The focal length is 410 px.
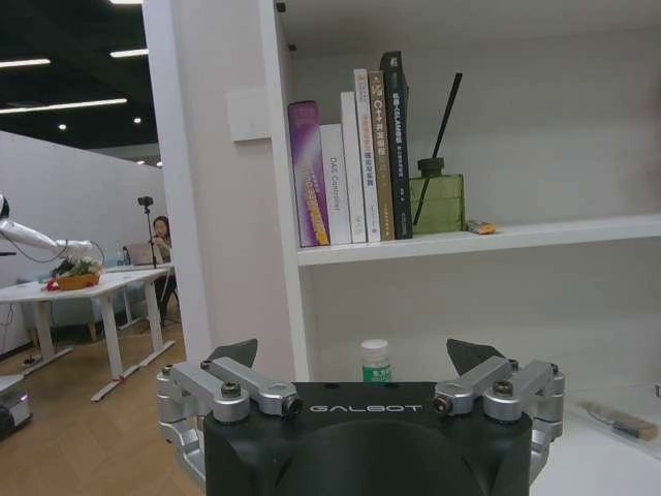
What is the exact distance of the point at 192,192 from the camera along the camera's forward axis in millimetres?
762

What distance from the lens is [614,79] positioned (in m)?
0.729

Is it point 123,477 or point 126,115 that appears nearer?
point 123,477

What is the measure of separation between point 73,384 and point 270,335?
2.982 metres

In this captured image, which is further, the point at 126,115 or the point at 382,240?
the point at 126,115

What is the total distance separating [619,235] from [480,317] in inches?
12.27

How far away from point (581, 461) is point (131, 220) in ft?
19.293

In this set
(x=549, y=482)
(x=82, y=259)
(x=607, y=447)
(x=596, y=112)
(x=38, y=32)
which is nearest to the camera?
(x=549, y=482)

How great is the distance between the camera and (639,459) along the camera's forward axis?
1.938 feet

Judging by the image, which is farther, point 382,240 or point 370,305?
point 370,305

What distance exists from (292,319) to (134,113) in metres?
6.285

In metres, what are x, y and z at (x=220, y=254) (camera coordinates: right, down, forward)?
(-0.216, 0.001, 0.785)

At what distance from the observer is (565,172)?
2.463 feet

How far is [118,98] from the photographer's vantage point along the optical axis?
5.699 m

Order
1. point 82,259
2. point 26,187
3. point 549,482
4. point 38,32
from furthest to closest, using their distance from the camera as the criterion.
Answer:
point 38,32 > point 26,187 > point 82,259 > point 549,482

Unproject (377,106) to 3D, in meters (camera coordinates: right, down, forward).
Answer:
(0.062, -0.203, 0.559)

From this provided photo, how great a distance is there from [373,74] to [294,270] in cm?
28.8

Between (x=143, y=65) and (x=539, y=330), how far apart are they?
637.7cm

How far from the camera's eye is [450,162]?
29.58 inches

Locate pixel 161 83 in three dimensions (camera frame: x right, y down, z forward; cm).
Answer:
(-31.3, -31.4, 74.0)

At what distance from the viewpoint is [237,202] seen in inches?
30.35

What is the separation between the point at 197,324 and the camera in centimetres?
79.2

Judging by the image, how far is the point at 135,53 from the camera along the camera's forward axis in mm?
5506
